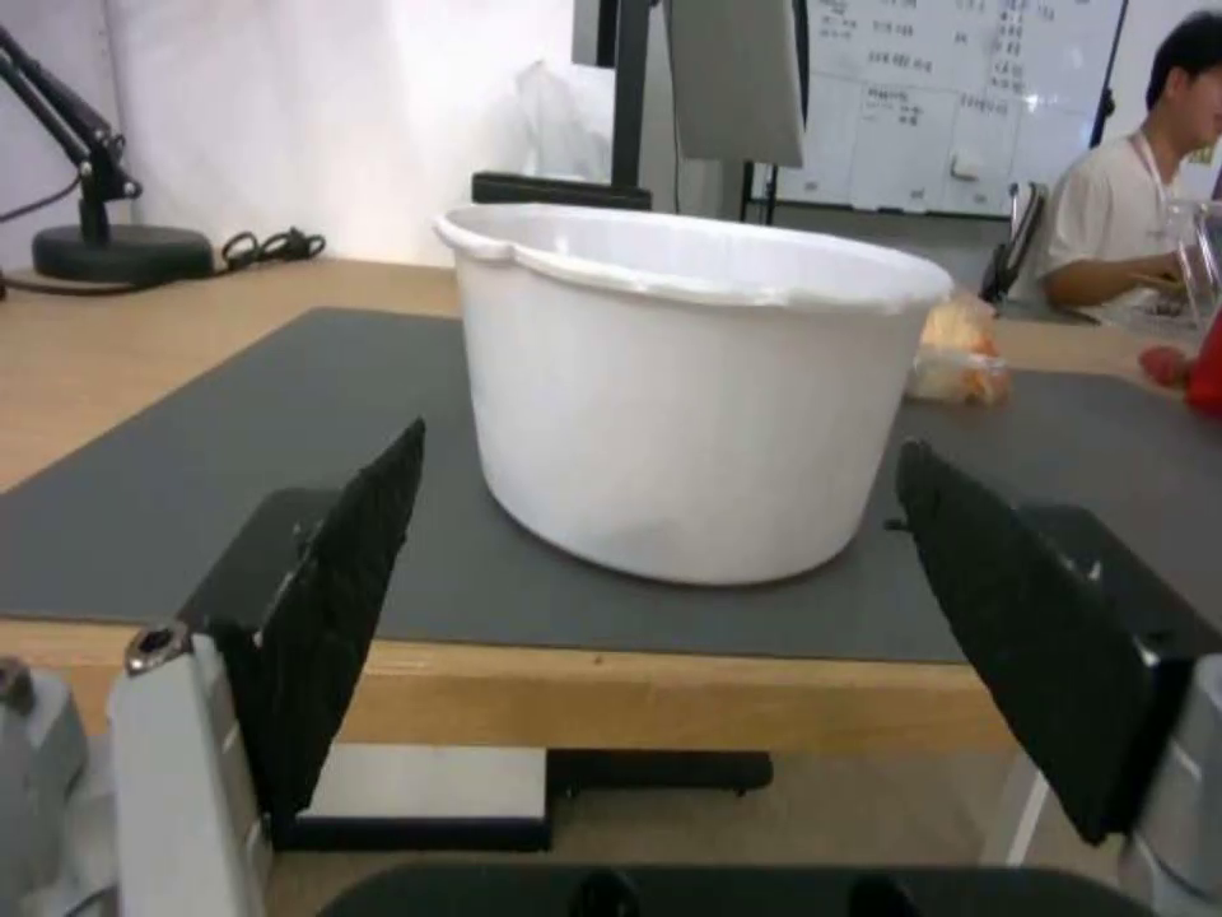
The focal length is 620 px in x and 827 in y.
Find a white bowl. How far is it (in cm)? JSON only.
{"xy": [689, 380], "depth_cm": 20.8}
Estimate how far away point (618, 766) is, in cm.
120.5
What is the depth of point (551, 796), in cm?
112.3
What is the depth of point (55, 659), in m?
0.192
